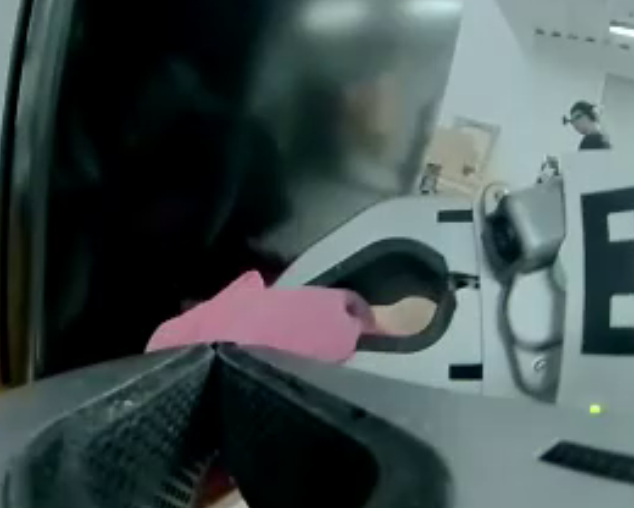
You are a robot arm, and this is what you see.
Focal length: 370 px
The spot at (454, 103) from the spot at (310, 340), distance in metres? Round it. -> 6.1
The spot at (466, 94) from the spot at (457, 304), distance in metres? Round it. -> 6.0
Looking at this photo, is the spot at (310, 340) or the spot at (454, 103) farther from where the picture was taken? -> spot at (454, 103)
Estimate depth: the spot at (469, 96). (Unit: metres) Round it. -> 5.3
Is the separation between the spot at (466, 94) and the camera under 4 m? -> no
